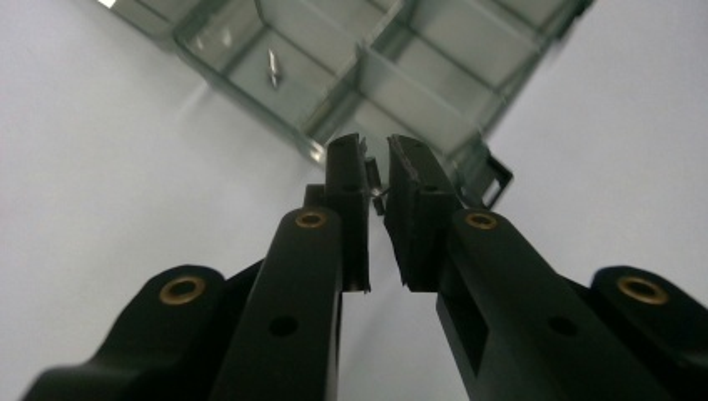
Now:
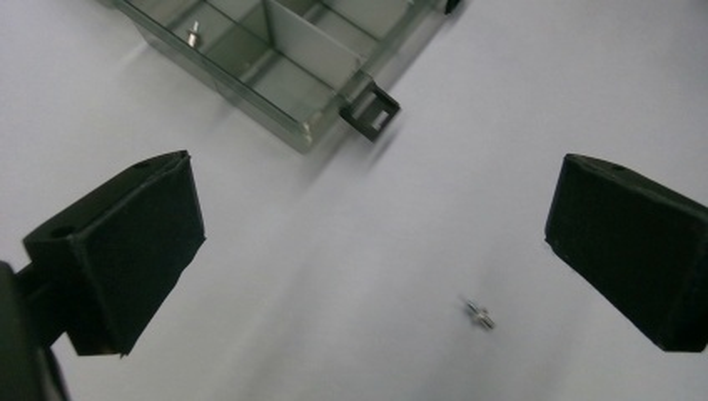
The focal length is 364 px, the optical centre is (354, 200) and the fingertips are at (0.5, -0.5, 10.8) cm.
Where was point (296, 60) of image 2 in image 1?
[378, 102]
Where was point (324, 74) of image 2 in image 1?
[418, 125]
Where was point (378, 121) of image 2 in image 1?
[488, 194]
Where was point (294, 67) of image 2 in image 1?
[375, 109]
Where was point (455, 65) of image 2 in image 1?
[562, 104]
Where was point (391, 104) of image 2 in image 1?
[503, 173]
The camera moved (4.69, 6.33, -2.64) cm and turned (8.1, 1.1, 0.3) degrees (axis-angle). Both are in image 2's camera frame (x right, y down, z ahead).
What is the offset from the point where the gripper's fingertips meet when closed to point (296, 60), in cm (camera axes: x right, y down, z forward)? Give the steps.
Same point in image 1: (378, 102)
Lens distortion: small
Corrected for the turn = (378, 102) rotated by (-8.1, -1.1, -0.3) degrees = (370, 155)
Shift in y = 155 - 60 = 95 px
Pixels from centre = 155 - 200 = -45 px
Depth = (focal length · move down - pixels from centre · move ahead) / shift = (364 · 6.33 - (-45) · (-2.64)) / 95 = (2304.12 - 118.8) / 95 = 2185.32 / 95 = 23.0 cm
Right of the camera = (x - centre x) · depth / focal length = (296 - 354) · 23.0 / 364 = -3.7 cm
Down from the camera = (y - centre y) · depth / focal length = (60 - 200) · 23.0 / 364 = -8.8 cm
From the fingertips = (right, down, depth) - fingertips = (-3.7, -8.8, 23.0) - (0.5, -0.5, 10.8) = (-4.2, -8.3, 12.2) cm
Between the fingers? no
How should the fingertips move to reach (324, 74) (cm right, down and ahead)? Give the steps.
Same point in image 1: (418, 125)
Lens distortion: small
Corrected for the turn = (418, 125) rotated by (-8.1, -1.1, -0.3) degrees = (409, 177)
Shift in y = 177 - 74 = 103 px
Pixels from centre = 177 - 200 = -23 px
Depth = (focal length · move down - pixels from centre · move ahead) / shift = (364 · 6.33 - (-23) · (-2.64)) / 103 = (2304.12 - 60.72) / 103 = 2243.4 / 103 = 21.8 cm
Right of the camera = (x - centre x) · depth / focal length = (324 - 354) · 21.8 / 364 = -1.8 cm
Down from the camera = (y - centre y) · depth / focal length = (74 - 200) · 21.8 / 364 = -7.5 cm
From the fingertips = (right, down, depth) - fingertips = (-1.8, -7.5, 21.8) - (0.5, -0.5, 10.8) = (-2.3, -7.0, 11.0) cm
Between the fingers? no
